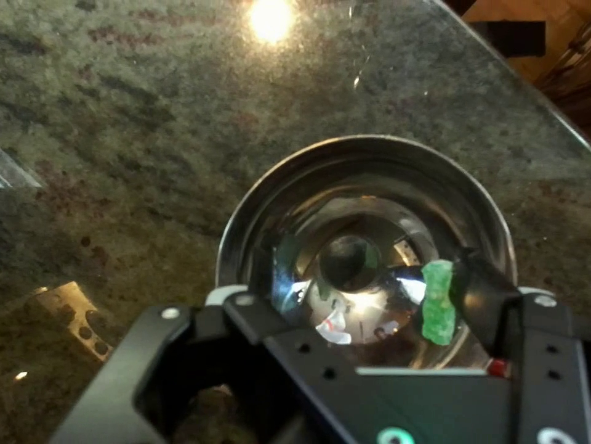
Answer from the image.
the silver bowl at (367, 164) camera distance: 18.9 centimeters
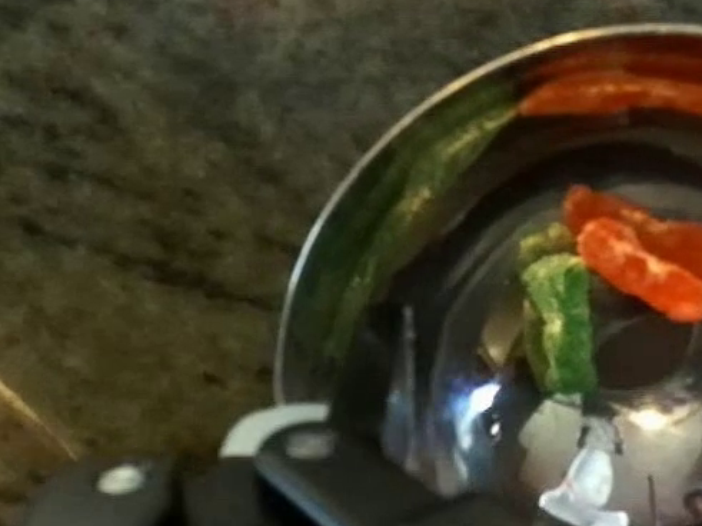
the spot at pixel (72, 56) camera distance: 23.5 centimeters
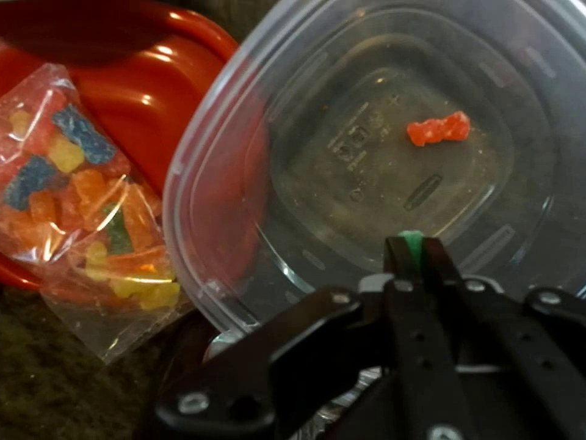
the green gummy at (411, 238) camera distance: 16.7 centimeters
